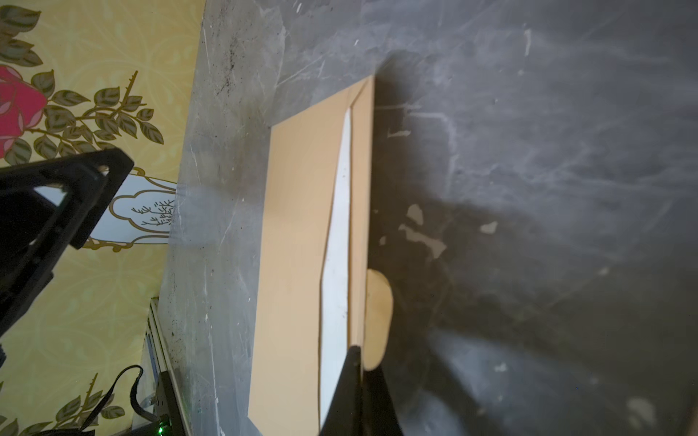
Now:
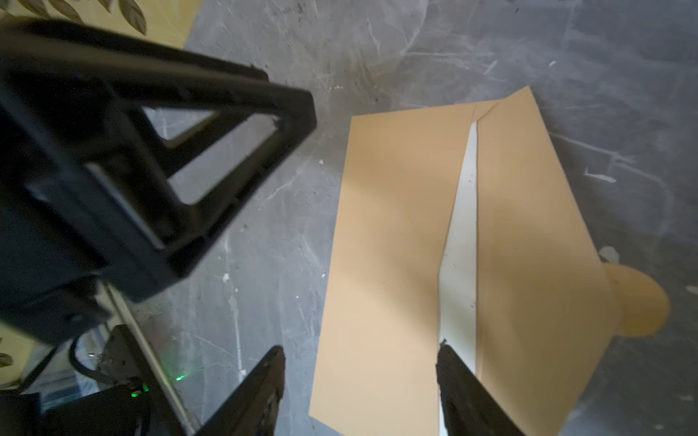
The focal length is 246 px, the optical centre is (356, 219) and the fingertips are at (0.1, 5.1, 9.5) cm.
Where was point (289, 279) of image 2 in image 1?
[233, 309]
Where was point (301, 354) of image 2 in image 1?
[242, 376]
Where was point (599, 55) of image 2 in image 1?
[384, 17]
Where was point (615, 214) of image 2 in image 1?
[414, 168]
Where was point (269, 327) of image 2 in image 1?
[227, 355]
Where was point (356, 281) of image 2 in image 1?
[274, 303]
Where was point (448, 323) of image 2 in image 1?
[327, 337]
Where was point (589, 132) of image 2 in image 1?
[387, 93]
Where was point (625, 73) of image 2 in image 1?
[403, 22]
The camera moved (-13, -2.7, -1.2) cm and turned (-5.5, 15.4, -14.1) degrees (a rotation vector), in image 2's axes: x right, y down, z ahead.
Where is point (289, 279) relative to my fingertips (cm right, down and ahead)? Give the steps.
Match in image 1: (233, 309)
Lens distortion: small
Corrected for the turn = (233, 309) rotated by (5.5, -15.4, 14.1) degrees = (120, 252)
Shift in x = 120 - 289 = -169 px
Pixels from centre = 120 - 356 = -236 px
Depth = (focal length * move right - pixels from centre * move ahead) / shift = (246 * (-13) - (-236) * (-1.2)) / (-169) = (-3198 - 283.2) / (-169) = -3481.2 / (-169) = 20.6 cm
Right of the camera ≈ -5.7 cm
Down from the camera ≈ 4.7 cm
Offset = (right, down, depth) - fingertips = (-5.7, 4.7, 20.6) - (0.1, 5.1, 9.5) = (-5.8, -0.4, 11.1) cm
Is that point where the fingertips would close? no
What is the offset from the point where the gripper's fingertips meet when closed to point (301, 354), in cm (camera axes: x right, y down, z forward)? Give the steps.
Match in image 1: (242, 376)
Lens distortion: small
Corrected for the turn = (242, 376) rotated by (5.5, -15.4, 14.1) degrees = (117, 327)
Shift in x = 117 - 301 = -184 px
Pixels from centre = 117 - 356 = -239 px
Depth = (focal length * move right - pixels from centre * move ahead) / shift = (246 * (-13) - (-239) * (-1.2)) / (-184) = (-3198 - 286.8) / (-184) = -3484.8 / (-184) = 18.9 cm
Right of the camera ≈ -4.2 cm
Down from the camera ≈ 9.6 cm
Offset = (right, down, depth) - fingertips = (-4.2, 9.6, 18.9) - (0.1, 5.1, 9.5) = (-4.3, 4.5, 9.4) cm
Is that point where the fingertips would close? no
